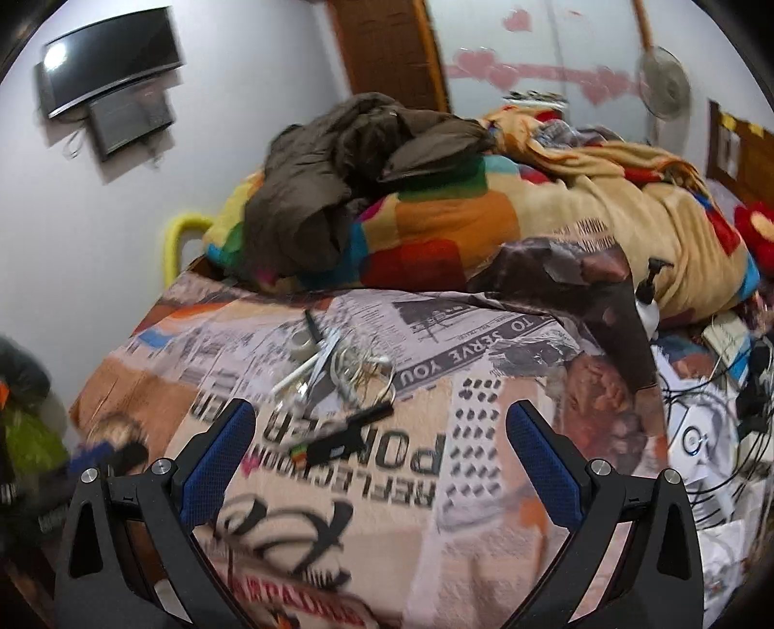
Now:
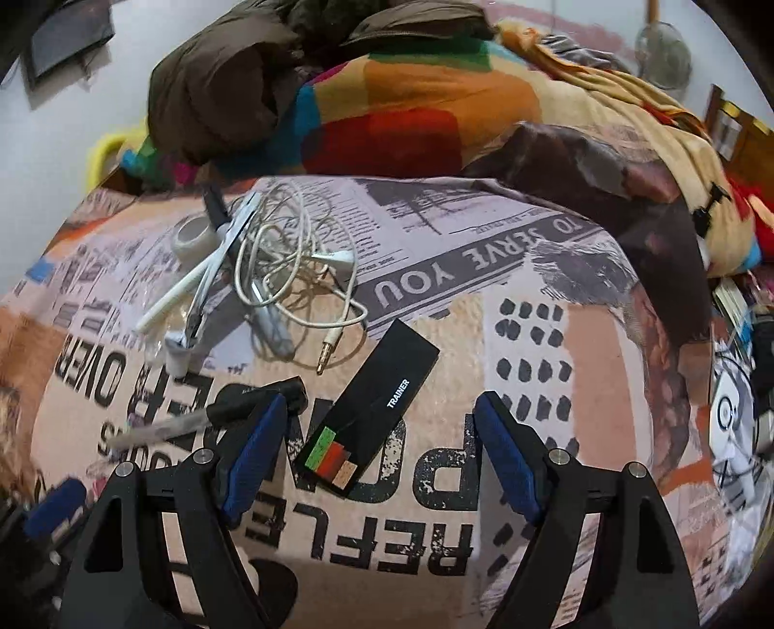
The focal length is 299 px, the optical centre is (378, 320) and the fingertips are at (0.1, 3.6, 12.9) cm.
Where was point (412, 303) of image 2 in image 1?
[418, 382]
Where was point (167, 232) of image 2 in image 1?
[274, 331]
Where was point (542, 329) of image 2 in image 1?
[485, 393]
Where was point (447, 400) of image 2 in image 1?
[429, 427]
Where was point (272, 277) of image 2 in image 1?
[349, 371]
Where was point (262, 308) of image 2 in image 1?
[344, 385]
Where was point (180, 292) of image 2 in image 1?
[297, 375]
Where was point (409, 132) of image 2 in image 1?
[427, 260]
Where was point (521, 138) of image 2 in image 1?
[503, 256]
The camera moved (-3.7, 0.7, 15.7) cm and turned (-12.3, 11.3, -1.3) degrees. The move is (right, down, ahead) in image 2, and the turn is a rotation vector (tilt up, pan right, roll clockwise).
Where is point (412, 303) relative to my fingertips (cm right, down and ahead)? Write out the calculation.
Same point in image 1: (418, 382)
Lens distortion: small
Corrected for the turn = (418, 382) rotated by (12.3, -11.3, 1.3) degrees = (358, 317)
Parallax in x = 358 − 412 = -54 px
Pixels from centre = 358 − 378 = -20 px
Depth = (focal length × move right − pixels from centre × move ahead) ÷ parallax = (299 × (-3.7) − (-20) × 15.7) ÷ (-54) = (-1106.3 − (-314)) ÷ (-54) = -792.3 ÷ (-54) = 14.7 cm
Right of the camera = (x − centre x) × depth ÷ focal length = (412 − 378) × 14.7 ÷ 299 = 1.7 cm
Down from the camera = (y − centre y) × depth ÷ focal length = (303 − 320) × 14.7 ÷ 299 = -0.8 cm
Offset = (right, down, depth) − fingertips = (1.7, -0.8, 14.7) − (0.1, 3.6, 12.9) = (1.6, -4.4, 1.8) cm
Would closing now pinch that exact spot? no
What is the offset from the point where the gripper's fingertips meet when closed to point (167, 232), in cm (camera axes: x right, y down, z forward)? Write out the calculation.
Same point in image 1: (274, 331)
Lens distortion: too large to triangulate
Depth by eye ≈ 21.1 cm
Right of the camera ≈ -18.9 cm
Down from the camera ≈ -7.8 cm
Offset = (right, down, depth) − fingertips = (-18.9, -7.8, 21.1) − (0.1, 3.6, 12.9) = (-19.0, -11.4, 8.2) cm
Would closing now pinch that exact spot? no
